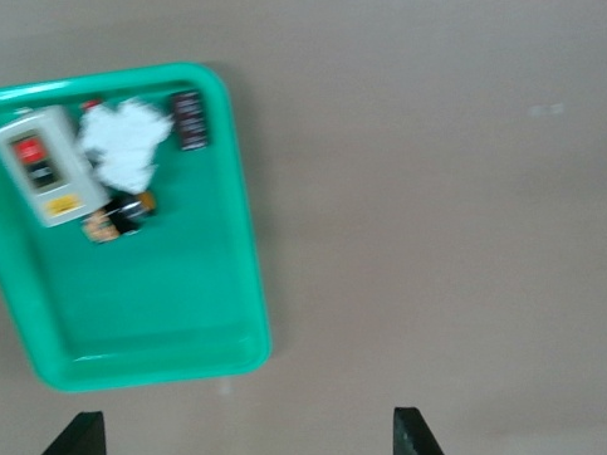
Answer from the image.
Prompt: closest to cam between the surface at [78, 425] and the surface at [238, 332]? Tell me briefly.
Response: The surface at [78, 425] is closest.

Prompt: Where along the depth axis is the surface at [456, 239], counting from the camera? Tell me briefly.
Response: About 52.2 centimeters.

Prompt: Camera distance of the surface at [366, 132]? Tell me briefly.
Response: About 47.3 centimeters.

Prompt: distance camera the surface at [73, 274]
Tell me briefly.
Response: Somewhere near 51.5 centimeters.

Prompt: Give the depth of the surface at [498, 302] relative to the camera. Tell me briefly.
Response: Close to 55.4 centimeters.

Prompt: What's the camera depth reading for the surface at [8, 180]? Tell me briefly.
Response: 47.0 centimeters from the camera.

